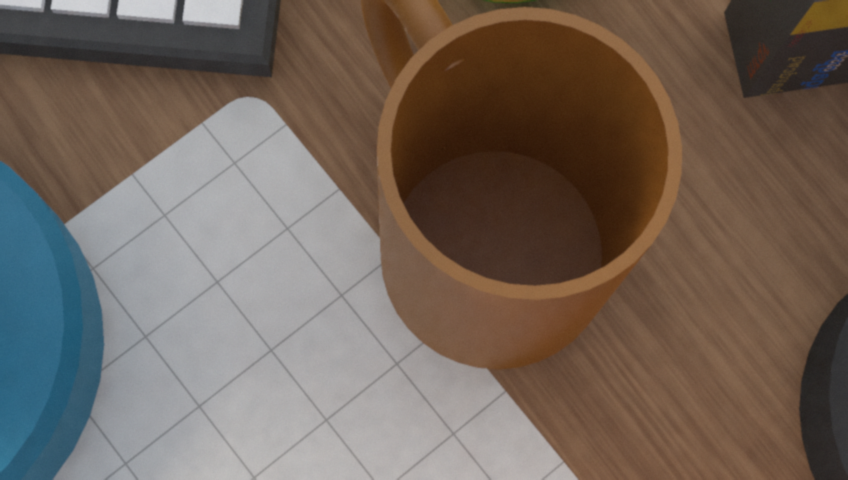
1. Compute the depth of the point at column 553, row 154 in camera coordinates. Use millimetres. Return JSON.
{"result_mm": 384}
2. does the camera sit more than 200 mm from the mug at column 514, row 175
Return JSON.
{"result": true}
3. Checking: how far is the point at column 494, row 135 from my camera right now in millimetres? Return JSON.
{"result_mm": 381}
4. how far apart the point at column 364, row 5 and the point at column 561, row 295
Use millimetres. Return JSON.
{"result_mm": 105}
